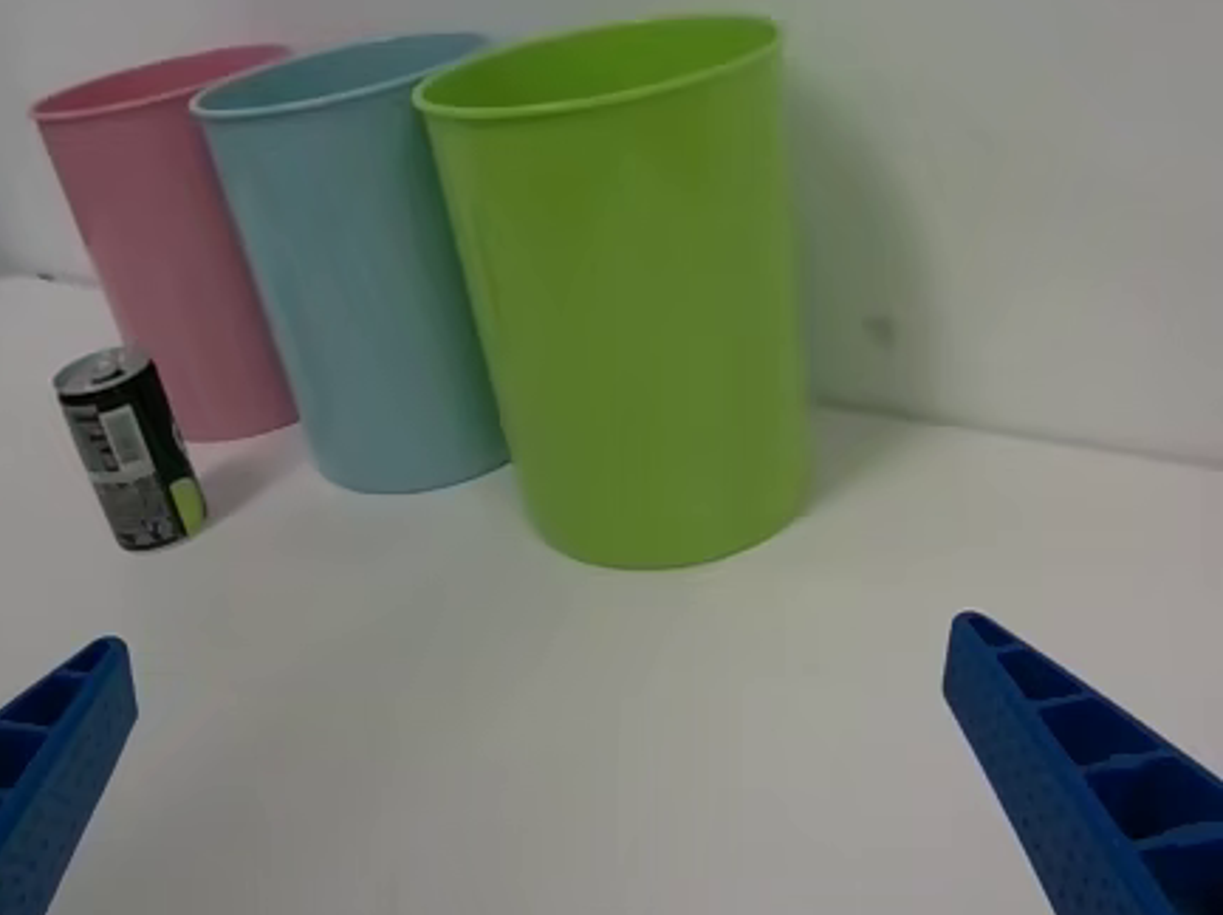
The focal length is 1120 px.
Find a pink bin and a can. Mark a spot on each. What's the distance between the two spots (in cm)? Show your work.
Pink bin: at (165, 238), depth ~ 66.6 cm
Can: at (128, 450), depth ~ 58.3 cm
Offset in the image plane ~ 12.0 cm
Depth offset = 66.6 - 58.3 = 8.3 cm
Straight-line distance = sqrt(offset in the image plane**2 + depth offset**2) = sqrt(12.0**2 + 8.3**2) = 14.6 cm
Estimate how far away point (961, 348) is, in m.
0.559
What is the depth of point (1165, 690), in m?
0.392
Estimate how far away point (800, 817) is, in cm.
37.4
